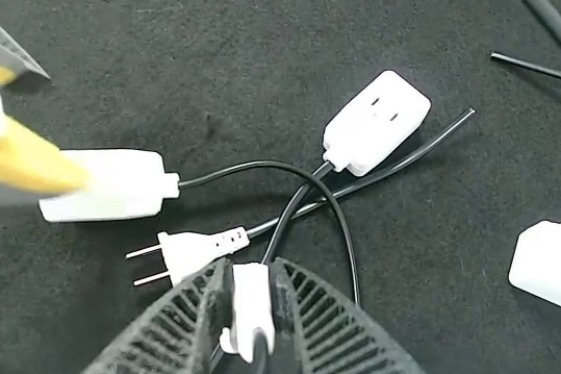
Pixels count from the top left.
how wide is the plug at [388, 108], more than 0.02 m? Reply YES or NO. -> YES
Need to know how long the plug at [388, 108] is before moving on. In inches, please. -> About 2.1 in.
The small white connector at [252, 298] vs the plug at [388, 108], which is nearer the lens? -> Going with the small white connector.
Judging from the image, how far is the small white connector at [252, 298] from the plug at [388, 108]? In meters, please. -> Approximately 0.135 m.
